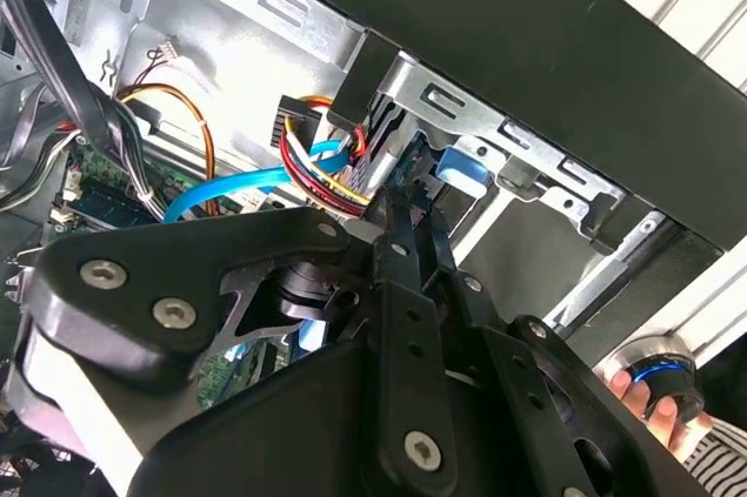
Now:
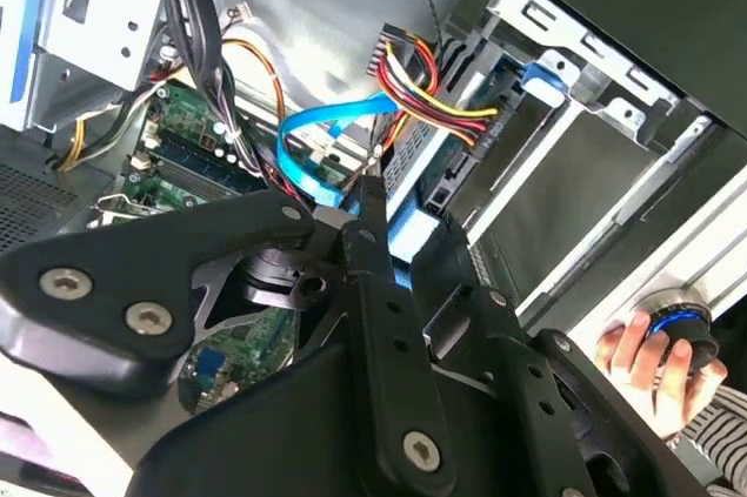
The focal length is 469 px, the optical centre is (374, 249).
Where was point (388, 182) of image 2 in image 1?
hidden
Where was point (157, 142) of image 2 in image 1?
[76, 195]
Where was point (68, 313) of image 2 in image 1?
on the gripper
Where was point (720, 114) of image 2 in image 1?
[671, 213]
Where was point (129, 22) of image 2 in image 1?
out of view
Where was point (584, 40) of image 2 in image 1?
[502, 129]
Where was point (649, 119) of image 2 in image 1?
[593, 211]
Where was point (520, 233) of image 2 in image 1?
hidden
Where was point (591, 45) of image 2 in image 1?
[511, 134]
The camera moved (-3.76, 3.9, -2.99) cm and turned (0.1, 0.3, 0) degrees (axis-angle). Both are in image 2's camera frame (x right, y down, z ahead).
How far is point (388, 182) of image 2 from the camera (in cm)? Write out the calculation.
Same point in image 1: hidden, so can't triangulate
Depth by eye ≈ 24.6 cm
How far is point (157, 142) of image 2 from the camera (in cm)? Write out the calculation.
Same point in image 1: (76, 195)
Lens distortion: small
With the camera's turn undone = (76, 195) rotated by (-0.1, -0.3, 0) degrees = (73, 196)
Shift in x = 73 − 157 = -84 px
Pixels from centre = 73 − 374 = -301 px
Depth = (focal length × move right − pixels from centre × move ahead) / shift = (469 × (-3.76) − (-301) × (-2.99)) / (-84) = (-1763.44 − 899.99) / (-84) = -2663.43 / (-84) = 31.7 cm
